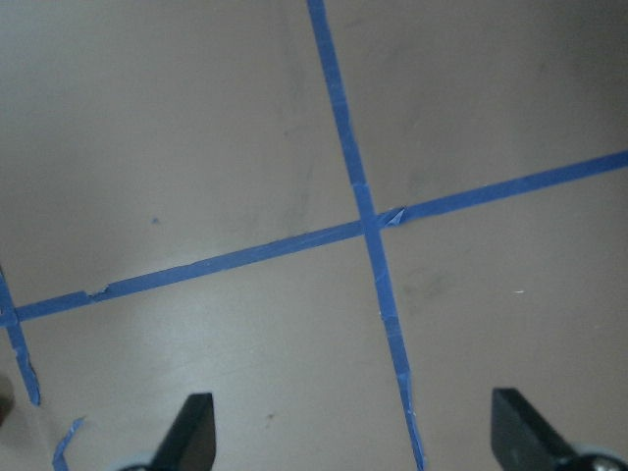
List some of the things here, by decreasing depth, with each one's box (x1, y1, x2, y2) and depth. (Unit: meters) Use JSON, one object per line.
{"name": "blue tape", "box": [0, 269, 40, 405], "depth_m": 0.294}
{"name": "blue tape", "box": [16, 221, 362, 322], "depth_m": 0.285}
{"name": "blue tape", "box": [308, 0, 425, 470], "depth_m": 0.284}
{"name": "blue tape", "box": [398, 150, 628, 224], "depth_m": 0.277}

